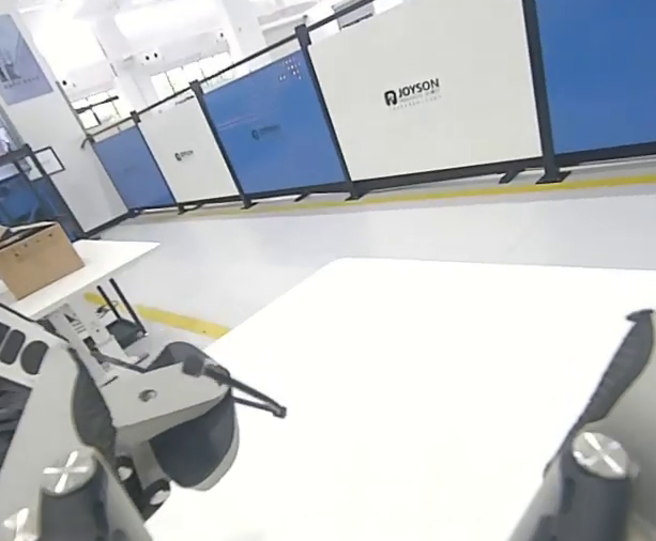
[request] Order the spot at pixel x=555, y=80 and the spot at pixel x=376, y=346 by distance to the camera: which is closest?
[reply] The spot at pixel x=376, y=346.
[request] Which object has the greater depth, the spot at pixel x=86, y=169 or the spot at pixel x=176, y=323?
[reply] The spot at pixel x=86, y=169.
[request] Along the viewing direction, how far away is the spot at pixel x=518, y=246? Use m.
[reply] 1.97 meters.
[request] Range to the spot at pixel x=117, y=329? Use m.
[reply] 2.50 meters.
